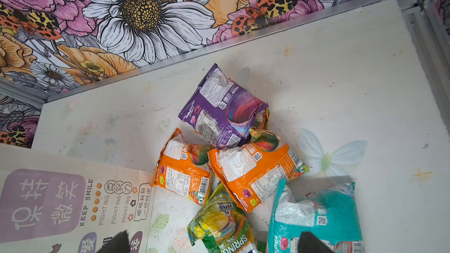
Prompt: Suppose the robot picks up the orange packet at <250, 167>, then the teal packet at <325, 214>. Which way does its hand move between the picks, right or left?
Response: Right.

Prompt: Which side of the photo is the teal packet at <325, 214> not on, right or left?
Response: Left.

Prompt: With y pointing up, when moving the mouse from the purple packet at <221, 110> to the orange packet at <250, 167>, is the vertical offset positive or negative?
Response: Negative.

